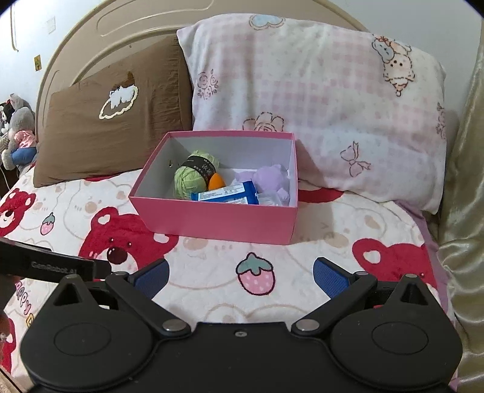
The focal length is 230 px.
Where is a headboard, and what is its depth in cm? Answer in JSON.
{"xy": [106, 39], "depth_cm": 46.2}
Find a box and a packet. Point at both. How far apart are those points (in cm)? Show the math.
Box: at (218, 218), depth ~ 36.0 cm
Packet: at (227, 193), depth ~ 41.8 cm
Difference in the image plane ~ 4.4 cm
Depth difference = 41.8 - 36.0 = 5.8 cm
Distance = sqrt(difference in the image plane**2 + depth difference**2) = sqrt(4.4**2 + 5.8**2) = 7.3 cm
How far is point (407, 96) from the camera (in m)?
0.330
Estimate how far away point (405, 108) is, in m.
0.341
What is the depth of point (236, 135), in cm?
46.1
